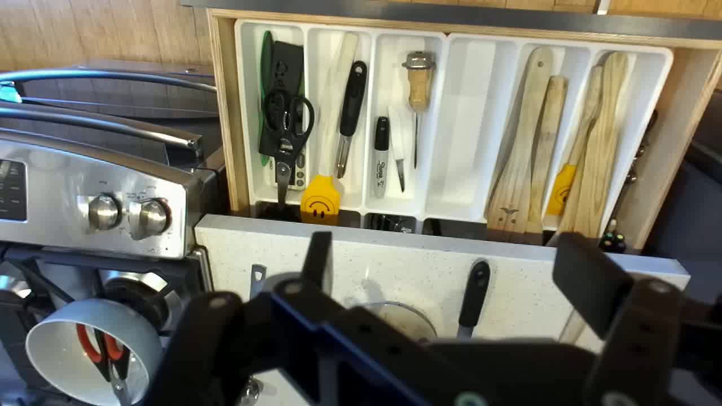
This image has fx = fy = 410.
Prompt: What's the distance from my viewpoint to the white divided tray at (462, 128)?
[A] 423 millimeters
[B] 640 millimeters
[C] 968 millimeters
Response: [B]

Prompt: At what distance from the camera does the pot at (403, 316) appear?
[A] 622 millimeters
[B] 401 millimeters
Response: [A]

Prompt: Tell which is farther away: point (186, 330) or point (127, 93).
[A] point (186, 330)
[B] point (127, 93)
Response: [B]

